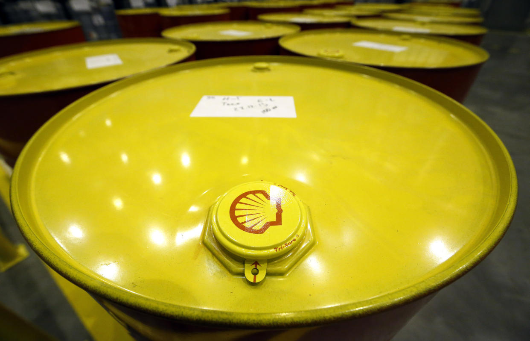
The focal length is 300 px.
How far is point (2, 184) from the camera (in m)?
0.875
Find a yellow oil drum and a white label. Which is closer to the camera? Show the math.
Yellow oil drum: pixel (397, 55), depth ≈ 75.4 cm
White label: pixel (245, 107), depth ≈ 46.2 cm
Depths: 46.2 < 75.4
Closer to the camera: white label
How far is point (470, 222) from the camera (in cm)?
27.0
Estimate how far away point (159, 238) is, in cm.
26.5
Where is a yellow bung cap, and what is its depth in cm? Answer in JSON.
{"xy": [260, 220], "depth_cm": 25.2}
